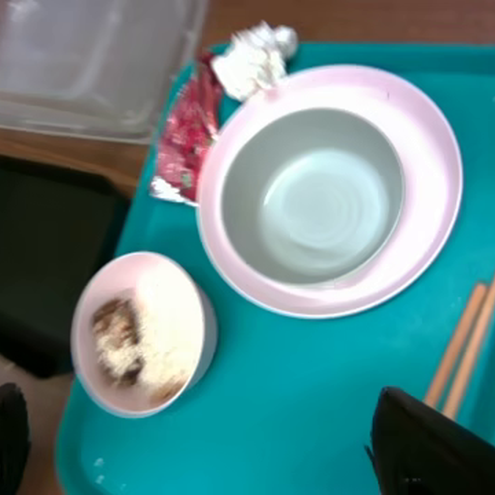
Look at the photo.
My fingers vs the small pinkish bowl @ (124, 279): how far apart, left to right? Answer in cm. A rough figure will do.
=> Maybe 6 centimeters left.
Please tell me the depth of the small pinkish bowl @ (124, 279) as seen from the camera. Answer in cm. A rough figure will do.
=> Close to 37 centimeters.
